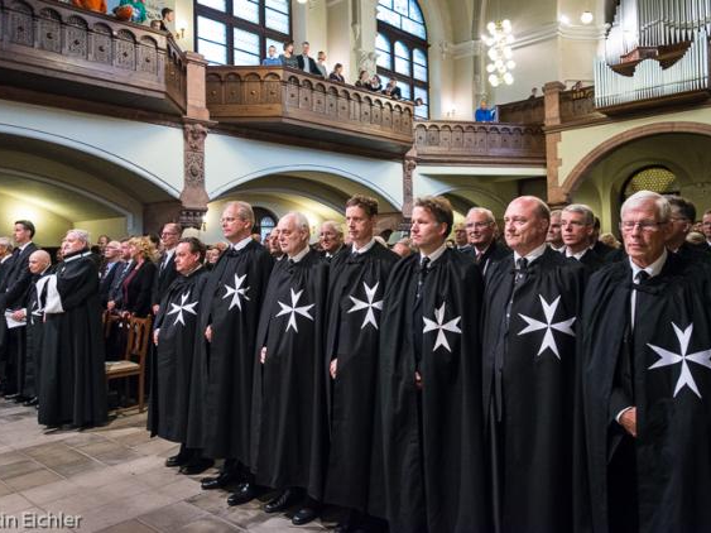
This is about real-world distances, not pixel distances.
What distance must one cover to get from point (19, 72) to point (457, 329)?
6.73 metres

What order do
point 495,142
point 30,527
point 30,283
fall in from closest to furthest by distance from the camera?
point 30,527
point 30,283
point 495,142

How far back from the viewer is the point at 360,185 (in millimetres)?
12879

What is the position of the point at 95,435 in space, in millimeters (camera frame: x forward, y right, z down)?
(4866, -2192, 1420)

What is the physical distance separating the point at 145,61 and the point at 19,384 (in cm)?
459

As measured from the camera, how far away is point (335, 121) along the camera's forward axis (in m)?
11.0

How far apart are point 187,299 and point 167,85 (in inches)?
211

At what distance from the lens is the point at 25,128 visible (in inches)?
299

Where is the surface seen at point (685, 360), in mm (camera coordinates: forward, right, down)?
(2126, 1190, 340)

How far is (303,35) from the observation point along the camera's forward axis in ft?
45.4

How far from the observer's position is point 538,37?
16536mm

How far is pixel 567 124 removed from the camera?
1392cm

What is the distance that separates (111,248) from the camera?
6.97 metres

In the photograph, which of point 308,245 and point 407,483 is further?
point 308,245

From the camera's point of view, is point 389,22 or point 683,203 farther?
point 389,22

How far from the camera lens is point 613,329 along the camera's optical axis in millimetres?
2300

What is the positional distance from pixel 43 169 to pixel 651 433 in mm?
10082

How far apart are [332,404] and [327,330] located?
0.42 metres

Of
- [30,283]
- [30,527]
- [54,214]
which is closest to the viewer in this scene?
[30,527]

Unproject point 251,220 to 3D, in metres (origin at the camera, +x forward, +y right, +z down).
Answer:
(3.87, -0.69, -0.31)

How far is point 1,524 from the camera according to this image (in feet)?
10.5

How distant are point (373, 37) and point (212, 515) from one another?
13457 millimetres

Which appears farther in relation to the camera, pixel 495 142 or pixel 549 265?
pixel 495 142
